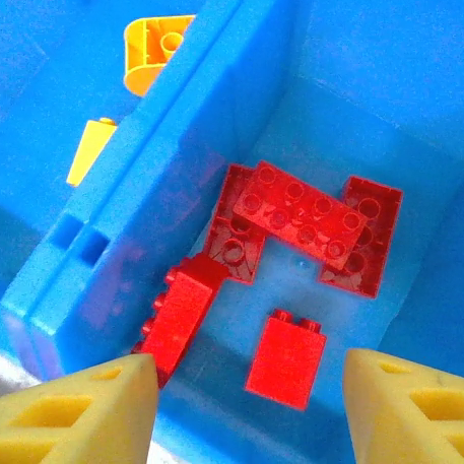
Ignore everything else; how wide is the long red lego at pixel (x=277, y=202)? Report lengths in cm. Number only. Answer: 3
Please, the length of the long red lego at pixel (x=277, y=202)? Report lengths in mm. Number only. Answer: 63
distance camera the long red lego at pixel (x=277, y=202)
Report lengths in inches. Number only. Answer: 8
